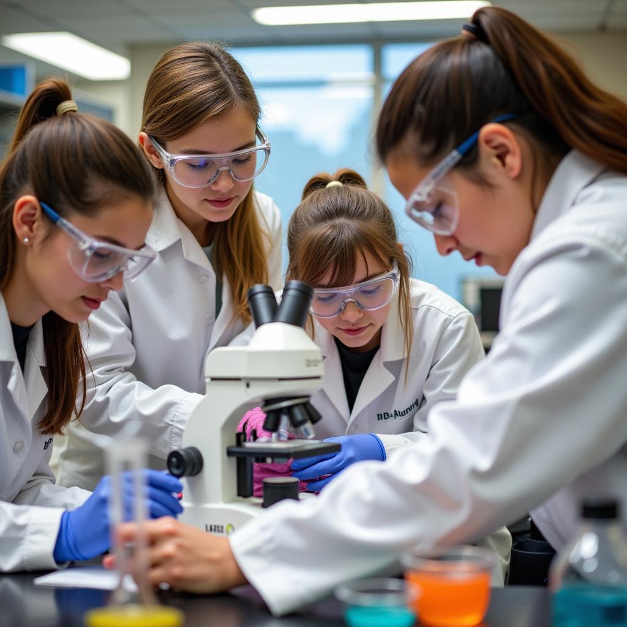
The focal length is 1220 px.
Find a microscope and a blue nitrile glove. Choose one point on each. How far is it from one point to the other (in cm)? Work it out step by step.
Microscope: at (244, 390), depth ≈ 148.2 cm
Blue nitrile glove: at (96, 517), depth ≈ 145.4 cm
Difference in the image plane ≈ 23.1 cm
Depth difference = 148.2 - 145.4 = 2.8 cm
Distance = √(difference in the image plane² + depth difference²) = √(23.1² + 2.8²) = 23.3 cm
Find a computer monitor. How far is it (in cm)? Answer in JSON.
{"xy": [484, 305], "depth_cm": 433.6}
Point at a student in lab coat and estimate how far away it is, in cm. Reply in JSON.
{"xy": [187, 261], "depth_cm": 211.6}
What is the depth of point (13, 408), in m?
1.61
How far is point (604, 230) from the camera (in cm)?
130.3
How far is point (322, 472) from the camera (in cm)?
172.4
